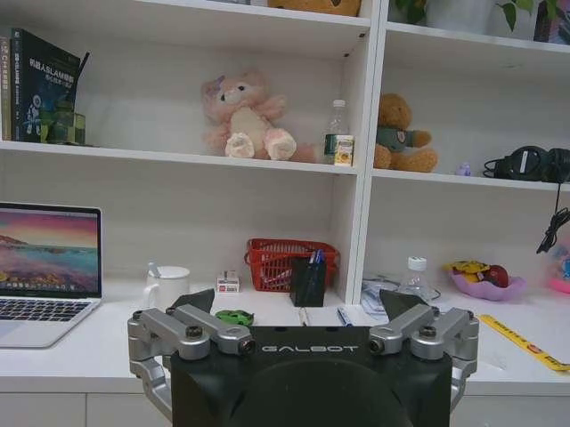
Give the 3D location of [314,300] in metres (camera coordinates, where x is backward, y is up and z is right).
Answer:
(-0.848, -0.204, 0.083)

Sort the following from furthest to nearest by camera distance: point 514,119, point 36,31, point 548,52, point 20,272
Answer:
point 514,119 → point 36,31 → point 548,52 → point 20,272

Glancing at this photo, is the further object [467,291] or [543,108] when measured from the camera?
[543,108]

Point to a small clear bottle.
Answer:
(415,280)

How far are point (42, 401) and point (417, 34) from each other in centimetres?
102.7

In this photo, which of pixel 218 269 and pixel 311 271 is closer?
pixel 311 271

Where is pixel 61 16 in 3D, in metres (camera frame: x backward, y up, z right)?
(-0.868, 0.505, -0.551)

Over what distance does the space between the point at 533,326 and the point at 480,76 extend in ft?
2.45

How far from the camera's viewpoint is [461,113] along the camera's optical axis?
3.630 ft

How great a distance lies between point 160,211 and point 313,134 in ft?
1.70

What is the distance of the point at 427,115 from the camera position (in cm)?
109.7

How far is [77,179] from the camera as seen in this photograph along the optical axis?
101.7 centimetres

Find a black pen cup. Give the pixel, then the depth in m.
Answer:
(308, 280), 0.840 m

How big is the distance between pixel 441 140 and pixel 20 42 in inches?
45.98

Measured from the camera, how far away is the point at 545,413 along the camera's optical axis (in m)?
0.59

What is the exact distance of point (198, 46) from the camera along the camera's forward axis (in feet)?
3.29

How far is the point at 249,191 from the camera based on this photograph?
3.504 ft

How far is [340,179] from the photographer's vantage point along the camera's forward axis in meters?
1.00

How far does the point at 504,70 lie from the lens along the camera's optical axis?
1.02 m

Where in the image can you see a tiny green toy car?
(234, 317)
